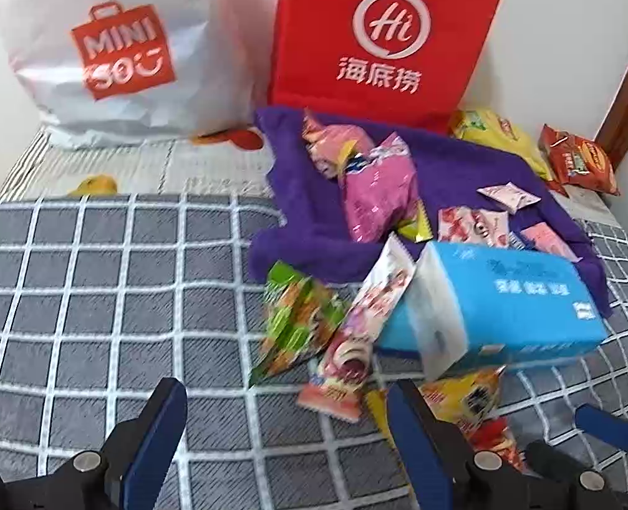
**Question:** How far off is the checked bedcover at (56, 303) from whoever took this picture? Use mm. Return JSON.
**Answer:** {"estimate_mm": 223}

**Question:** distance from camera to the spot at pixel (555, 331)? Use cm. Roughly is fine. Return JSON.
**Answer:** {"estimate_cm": 23}

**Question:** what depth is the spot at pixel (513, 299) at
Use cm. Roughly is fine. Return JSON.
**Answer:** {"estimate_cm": 23}

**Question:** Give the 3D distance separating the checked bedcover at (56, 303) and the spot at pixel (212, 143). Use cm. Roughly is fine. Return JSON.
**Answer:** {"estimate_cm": 24}

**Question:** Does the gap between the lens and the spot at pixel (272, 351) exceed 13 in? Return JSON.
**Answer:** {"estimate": false}

